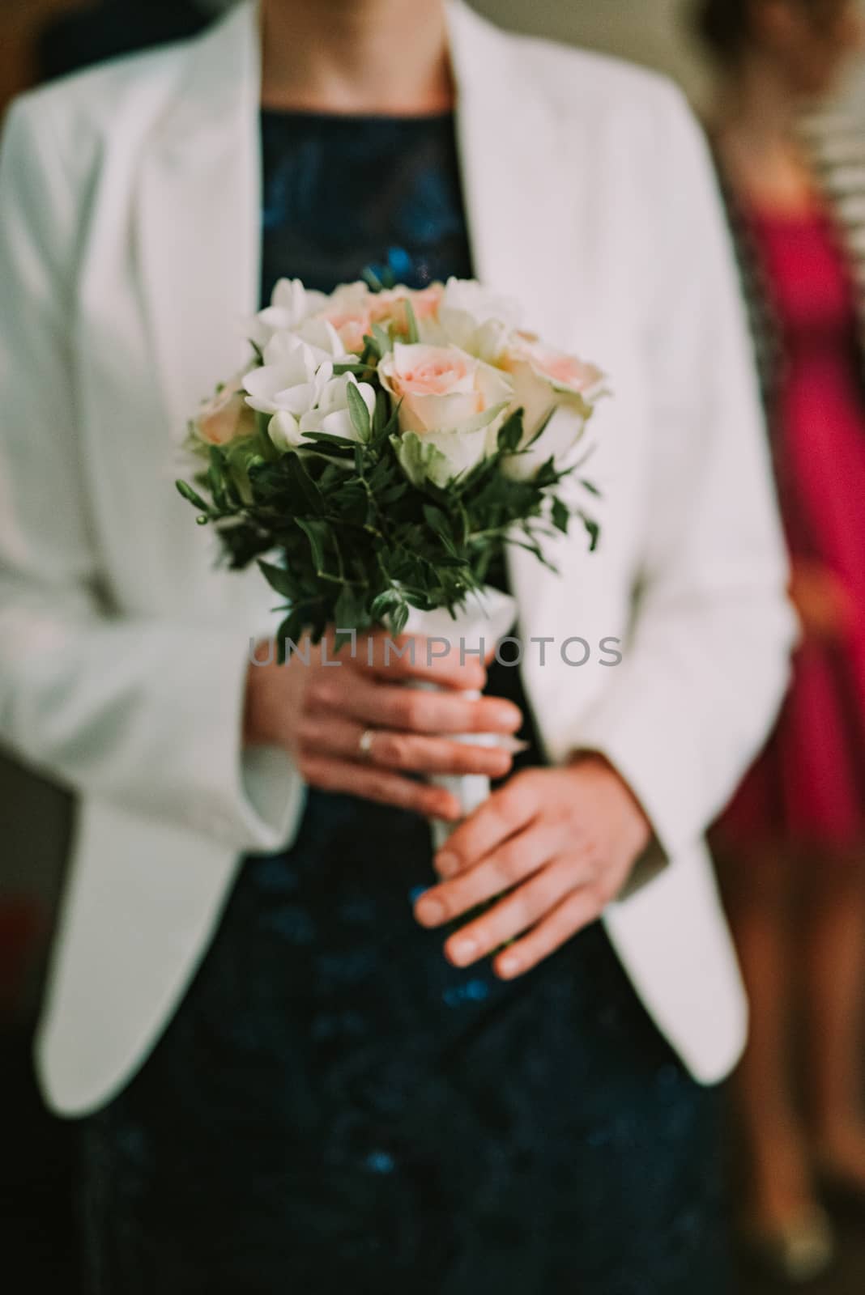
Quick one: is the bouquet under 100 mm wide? no
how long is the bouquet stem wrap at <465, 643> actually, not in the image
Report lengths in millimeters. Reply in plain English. Roughly 143 mm at its longest.
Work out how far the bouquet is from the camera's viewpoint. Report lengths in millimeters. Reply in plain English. Roughly 886 mm.
